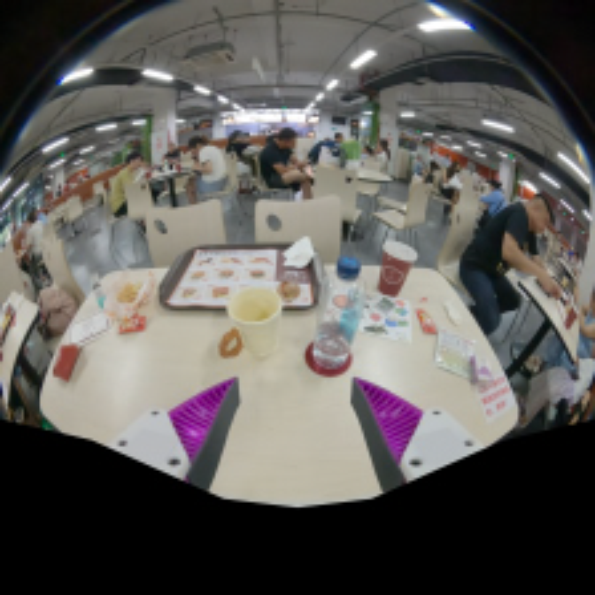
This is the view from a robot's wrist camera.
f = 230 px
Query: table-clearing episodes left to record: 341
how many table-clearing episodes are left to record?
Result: 341 episodes
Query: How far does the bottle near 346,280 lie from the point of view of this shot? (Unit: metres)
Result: approx. 0.301 m
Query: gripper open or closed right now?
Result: It's open, with a wide gap between the two fingers.
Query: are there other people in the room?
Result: Yes, several people are sitting at tables in the background.
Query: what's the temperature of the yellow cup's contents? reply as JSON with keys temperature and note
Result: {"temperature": null, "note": "can't tell from a photo"}
